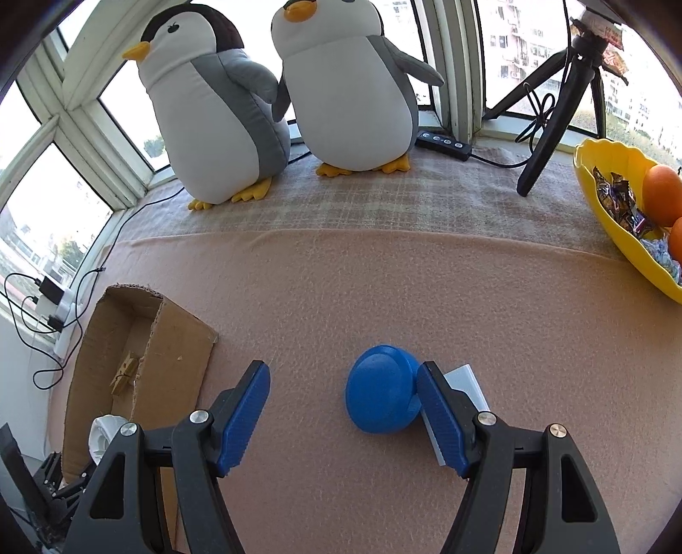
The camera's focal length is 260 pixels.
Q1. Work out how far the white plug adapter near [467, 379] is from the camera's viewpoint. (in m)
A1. 0.122

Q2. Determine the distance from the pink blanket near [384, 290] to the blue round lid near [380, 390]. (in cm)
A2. 8.2

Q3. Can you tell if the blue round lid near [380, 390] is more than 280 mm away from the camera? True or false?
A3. False

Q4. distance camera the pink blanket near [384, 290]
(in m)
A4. 0.186

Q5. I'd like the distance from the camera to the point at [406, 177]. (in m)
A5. 0.243

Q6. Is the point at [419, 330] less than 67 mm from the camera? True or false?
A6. False

